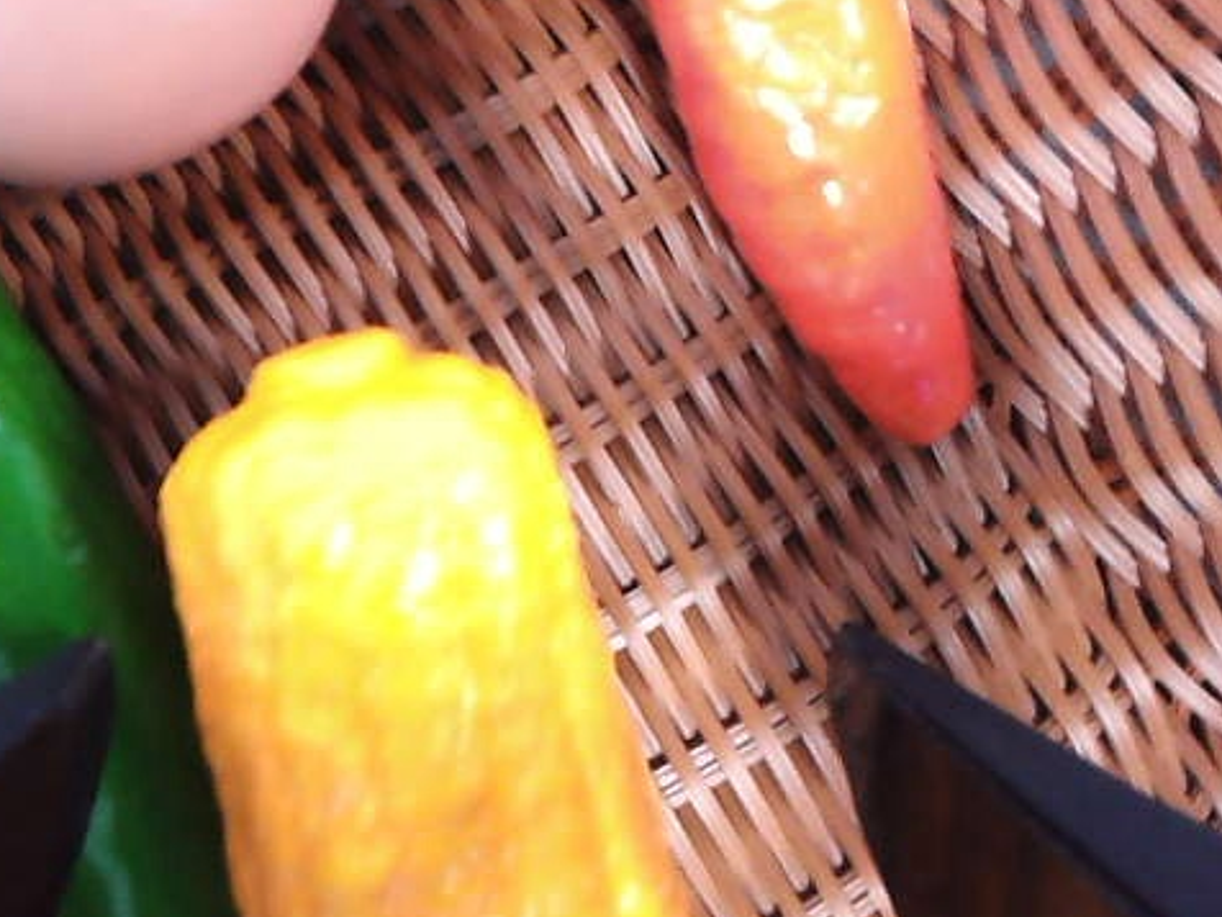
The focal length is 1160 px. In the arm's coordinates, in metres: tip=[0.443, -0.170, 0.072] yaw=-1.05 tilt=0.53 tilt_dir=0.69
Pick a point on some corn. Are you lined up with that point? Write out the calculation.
Corn: at (419, 674)
Spot straight below the gripper: (485, 661)
Gap right in the image ~ -0.004 m
Gap up in the image ~ 0.000 m
Image right, in the arm's axes = (cos(yaw), sin(yaw)) = (cos(-1.05), sin(-1.05)) = (0.498, -0.867)
Image up, in the arm's axes = (-sin(yaw), cos(yaw)) = (0.867, 0.498)
Move = gap right * image right + gap up * image up = -0.004 * (0.498, -0.867) + 0.000 * (0.867, 0.498) = (-0.002, 0.003) m
New position = tip + move = (0.443, -0.170) + (-0.002, 0.003) = (0.441, -0.167) m
Length of the move = sqrt((-0.002)**2 + 0.003**2) = 0.004 m
Lined up (within 0.02 m)? 0.004 < 0.02, so yes
